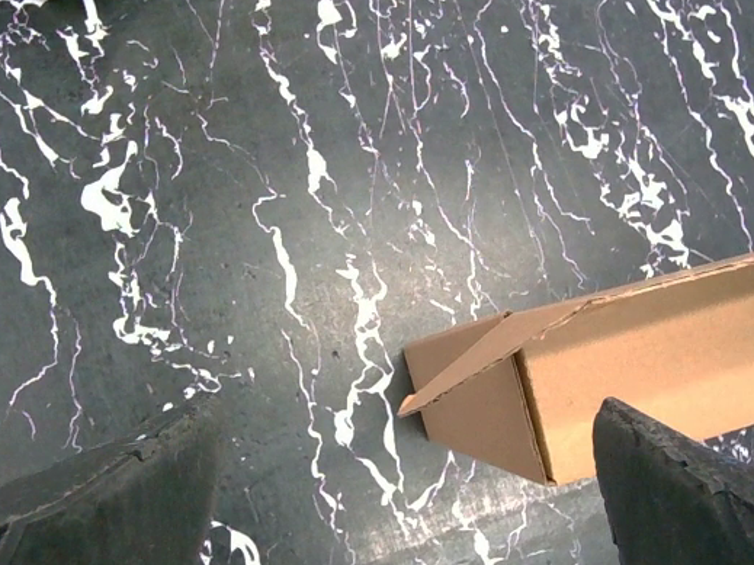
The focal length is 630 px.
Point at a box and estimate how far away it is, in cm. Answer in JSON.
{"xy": [730, 343], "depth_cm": 22.8}
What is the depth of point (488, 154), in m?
0.421
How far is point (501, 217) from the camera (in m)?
0.416
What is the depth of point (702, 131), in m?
0.455
